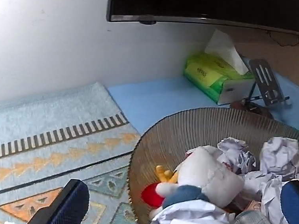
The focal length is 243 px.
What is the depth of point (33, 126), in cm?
31.1
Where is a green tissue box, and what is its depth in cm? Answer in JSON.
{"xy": [217, 79], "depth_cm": 45.8}
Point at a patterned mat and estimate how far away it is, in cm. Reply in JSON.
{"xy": [27, 166], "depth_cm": 25.3}
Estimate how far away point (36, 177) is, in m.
0.244
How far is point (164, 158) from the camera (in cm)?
25.3
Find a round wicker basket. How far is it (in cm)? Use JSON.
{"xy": [146, 150], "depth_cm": 22.9}
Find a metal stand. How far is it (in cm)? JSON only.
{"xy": [266, 87], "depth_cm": 41.6}
